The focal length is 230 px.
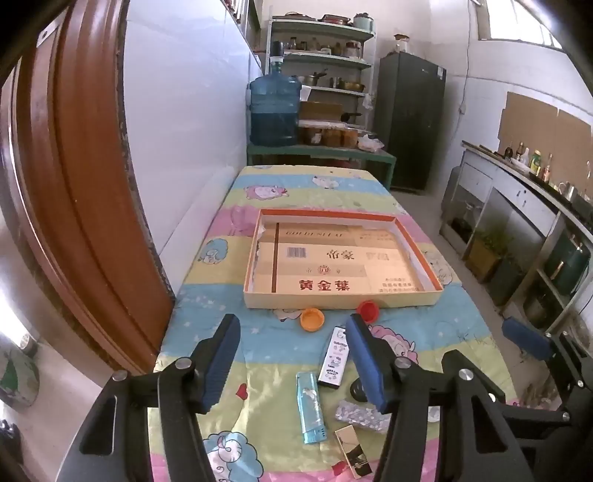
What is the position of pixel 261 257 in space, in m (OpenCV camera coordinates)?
(-0.053, -0.003, 0.376)

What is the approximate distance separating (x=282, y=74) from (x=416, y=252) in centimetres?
106.0

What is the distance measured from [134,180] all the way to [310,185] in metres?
0.537

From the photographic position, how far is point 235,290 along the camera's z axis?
1.061ft

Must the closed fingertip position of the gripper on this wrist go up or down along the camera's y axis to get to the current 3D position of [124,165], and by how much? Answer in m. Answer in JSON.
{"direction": "up", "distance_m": 0.129}

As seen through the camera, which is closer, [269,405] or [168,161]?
[269,405]

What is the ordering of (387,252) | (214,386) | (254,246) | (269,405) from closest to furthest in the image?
(214,386) → (269,405) → (254,246) → (387,252)

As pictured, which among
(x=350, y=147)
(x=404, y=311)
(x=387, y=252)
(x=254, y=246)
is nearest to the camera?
(x=404, y=311)

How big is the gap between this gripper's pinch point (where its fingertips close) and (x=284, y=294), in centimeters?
15.2

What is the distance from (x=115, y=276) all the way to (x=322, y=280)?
280 mm

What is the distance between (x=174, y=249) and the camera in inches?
12.07

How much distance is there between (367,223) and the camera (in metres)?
0.472

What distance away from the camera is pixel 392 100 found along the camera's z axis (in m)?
1.548

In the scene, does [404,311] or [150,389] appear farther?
[404,311]

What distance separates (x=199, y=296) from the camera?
30.9 cm

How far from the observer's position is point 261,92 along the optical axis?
0.878 meters

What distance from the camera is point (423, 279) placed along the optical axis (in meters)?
0.351

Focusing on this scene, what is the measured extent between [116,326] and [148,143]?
21.6 cm

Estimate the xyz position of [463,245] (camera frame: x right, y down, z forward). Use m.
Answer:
(1.171, -0.093, 1.250)

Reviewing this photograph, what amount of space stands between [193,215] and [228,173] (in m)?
0.330

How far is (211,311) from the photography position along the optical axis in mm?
291

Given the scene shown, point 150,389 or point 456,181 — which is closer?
point 150,389

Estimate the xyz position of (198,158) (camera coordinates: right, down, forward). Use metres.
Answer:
(-0.184, -0.195, 0.381)

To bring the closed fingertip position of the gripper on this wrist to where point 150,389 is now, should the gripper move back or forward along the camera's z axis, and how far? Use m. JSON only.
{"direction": "back", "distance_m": 0.070}

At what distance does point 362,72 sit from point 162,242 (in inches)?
99.74

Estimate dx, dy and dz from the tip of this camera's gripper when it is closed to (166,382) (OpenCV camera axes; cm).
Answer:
(-4.2, 0.7, -7.1)

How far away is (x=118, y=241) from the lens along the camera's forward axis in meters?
0.178
